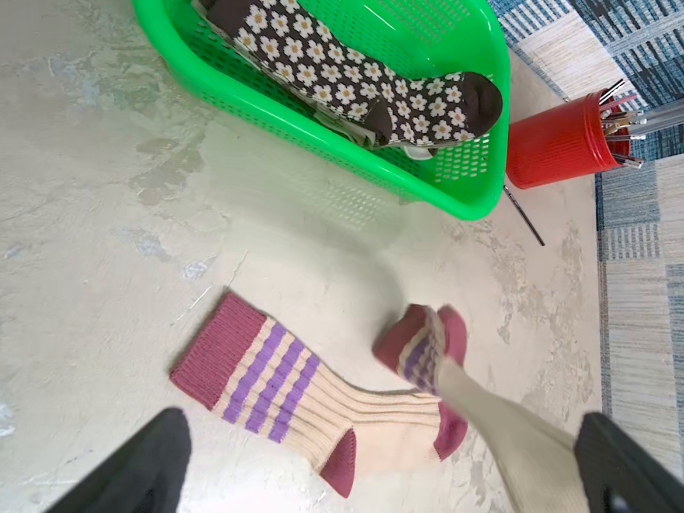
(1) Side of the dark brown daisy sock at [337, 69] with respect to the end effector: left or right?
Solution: left
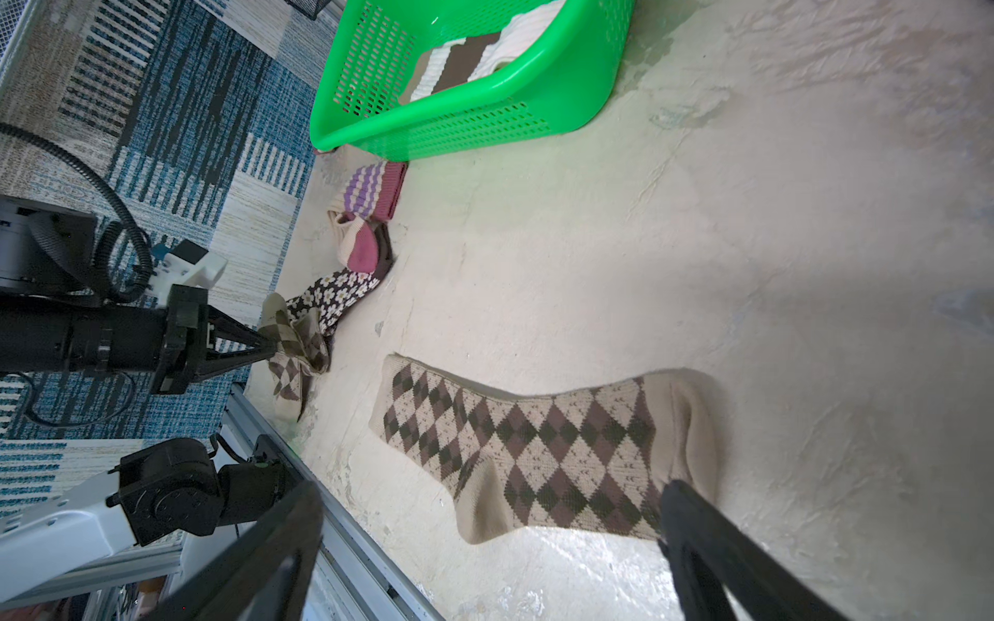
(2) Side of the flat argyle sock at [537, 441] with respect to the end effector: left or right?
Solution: right
